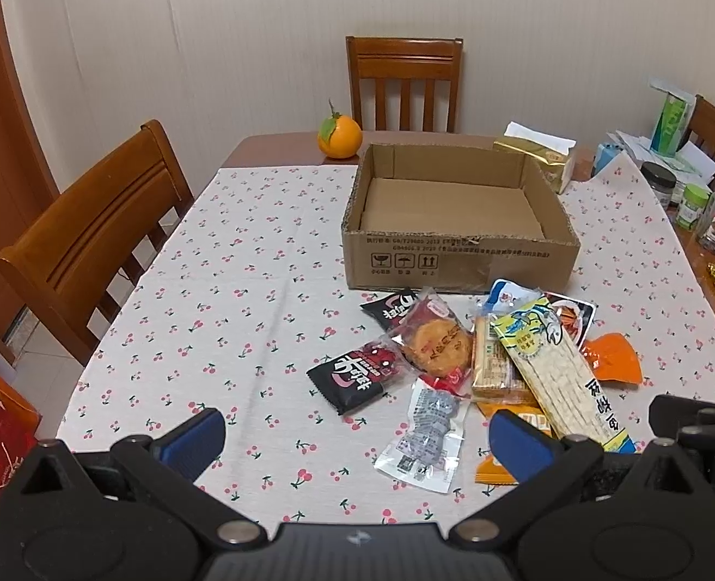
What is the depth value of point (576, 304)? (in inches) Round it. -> 14
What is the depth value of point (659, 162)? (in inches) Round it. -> 40
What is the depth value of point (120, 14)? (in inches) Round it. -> 44
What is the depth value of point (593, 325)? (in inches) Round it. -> 16
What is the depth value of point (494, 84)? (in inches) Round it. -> 51
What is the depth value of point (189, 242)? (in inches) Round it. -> 22
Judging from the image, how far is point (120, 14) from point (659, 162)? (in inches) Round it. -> 80
